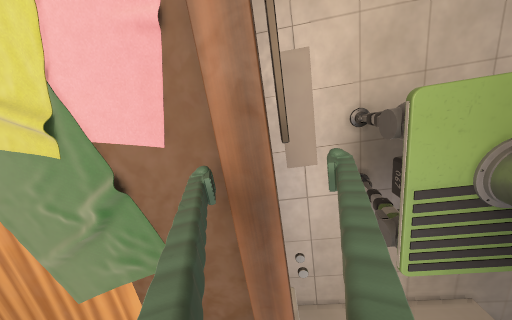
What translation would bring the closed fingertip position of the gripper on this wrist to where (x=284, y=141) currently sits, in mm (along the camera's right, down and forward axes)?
(20, -39, 2)

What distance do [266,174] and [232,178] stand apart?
0.133 ft

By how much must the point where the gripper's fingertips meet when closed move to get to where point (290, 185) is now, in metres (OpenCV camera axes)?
(0.188, 0.136, 0.847)

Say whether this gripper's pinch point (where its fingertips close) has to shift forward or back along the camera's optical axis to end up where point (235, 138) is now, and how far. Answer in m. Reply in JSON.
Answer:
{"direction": "back", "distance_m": 0.030}

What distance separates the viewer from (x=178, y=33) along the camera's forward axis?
257mm

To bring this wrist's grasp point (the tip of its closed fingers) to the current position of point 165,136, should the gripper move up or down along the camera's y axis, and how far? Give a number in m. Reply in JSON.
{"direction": "up", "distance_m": 0.054}

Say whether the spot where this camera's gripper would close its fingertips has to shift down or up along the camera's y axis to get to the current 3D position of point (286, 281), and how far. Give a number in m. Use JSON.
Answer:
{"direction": "down", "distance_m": 0.153}

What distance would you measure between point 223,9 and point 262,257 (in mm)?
284

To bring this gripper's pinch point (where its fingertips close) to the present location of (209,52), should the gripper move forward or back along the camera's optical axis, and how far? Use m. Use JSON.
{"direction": "back", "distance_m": 0.052}

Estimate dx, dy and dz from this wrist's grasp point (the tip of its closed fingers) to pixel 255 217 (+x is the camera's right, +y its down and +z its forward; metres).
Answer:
(-0.017, 0.057, -0.004)

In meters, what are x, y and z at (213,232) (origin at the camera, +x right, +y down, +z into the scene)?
(-0.080, 0.137, 0.345)

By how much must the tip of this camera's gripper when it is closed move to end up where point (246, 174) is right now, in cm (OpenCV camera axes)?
(-2.7, 0.1, -1.9)

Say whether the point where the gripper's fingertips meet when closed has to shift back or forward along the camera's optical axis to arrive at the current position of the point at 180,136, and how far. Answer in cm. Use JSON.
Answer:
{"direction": "forward", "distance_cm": 6.5}

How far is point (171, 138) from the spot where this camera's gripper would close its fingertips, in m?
0.18

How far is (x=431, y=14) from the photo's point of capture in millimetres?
810

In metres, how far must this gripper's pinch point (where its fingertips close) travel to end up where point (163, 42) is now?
0.24

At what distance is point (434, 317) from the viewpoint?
3.713 feet

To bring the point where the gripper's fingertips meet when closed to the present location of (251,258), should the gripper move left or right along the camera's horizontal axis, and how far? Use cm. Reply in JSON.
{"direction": "left", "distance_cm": 2.2}

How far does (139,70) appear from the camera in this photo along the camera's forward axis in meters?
0.27
